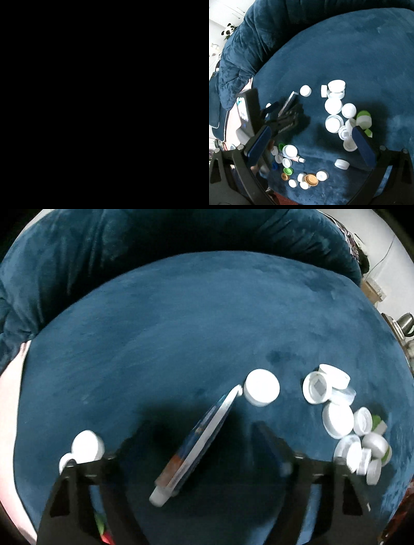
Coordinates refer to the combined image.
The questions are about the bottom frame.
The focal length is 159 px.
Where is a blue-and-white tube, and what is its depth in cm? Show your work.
Location: (199, 436)
Endpoints: (186, 437), (206, 451)
Apparent size = √((206 - 186)² + (451 - 437)²) = 24 px
Physical size ≈ 1.6 cm
Distance = focal length × physical size / apparent size = 159 × 1.6 / 24 = 10.6 cm
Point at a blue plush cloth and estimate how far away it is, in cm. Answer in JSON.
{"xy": [181, 325], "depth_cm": 17.2}
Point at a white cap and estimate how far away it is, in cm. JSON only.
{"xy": [262, 390], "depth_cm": 12.8}
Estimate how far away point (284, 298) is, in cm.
20.6
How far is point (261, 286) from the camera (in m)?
0.215
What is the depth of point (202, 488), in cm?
10.4
